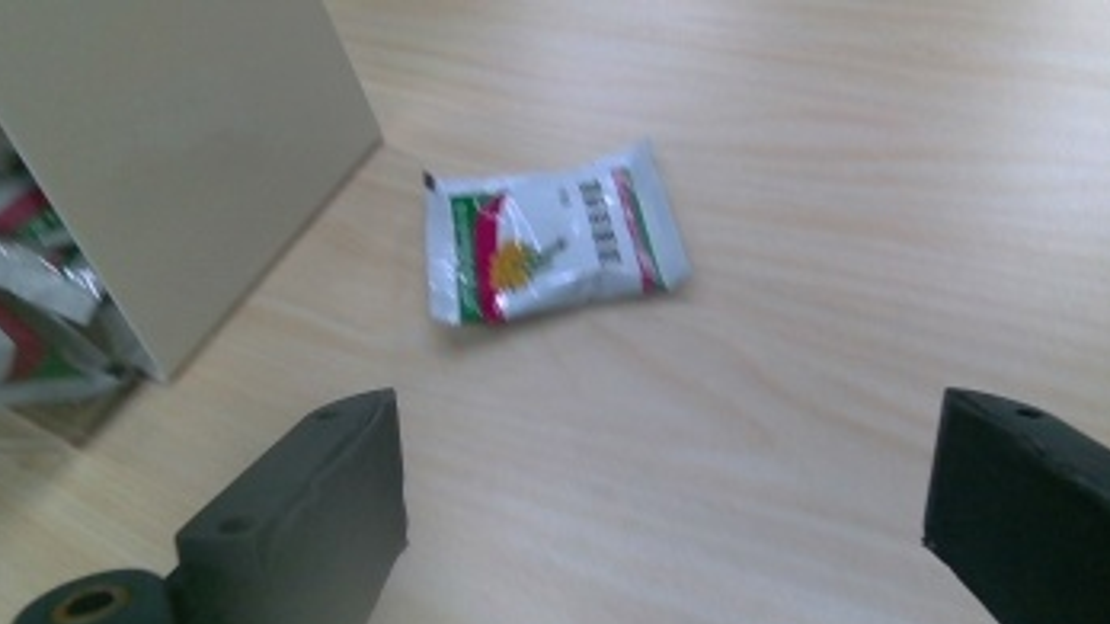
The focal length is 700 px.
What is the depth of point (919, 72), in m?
0.256
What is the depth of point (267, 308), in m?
0.234
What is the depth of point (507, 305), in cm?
21.2
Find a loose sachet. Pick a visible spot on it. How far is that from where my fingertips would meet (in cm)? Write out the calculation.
Where the fingertips would meet: pixel (657, 437), depth ≈ 11.2 cm
Loose sachet: pixel (555, 235), depth ≈ 22.5 cm
Forward = object depth − fingertip depth = 22.5 − 11.2 = 11.3 cm
Right of the fingertips ≈ -2.4 cm
Down from the fingertips ≈ -5.7 cm
Straight-line distance = √(forward² + right² + down²) = √(11.3² + (-2.4)² + (-5.7)²) = 12.9 cm
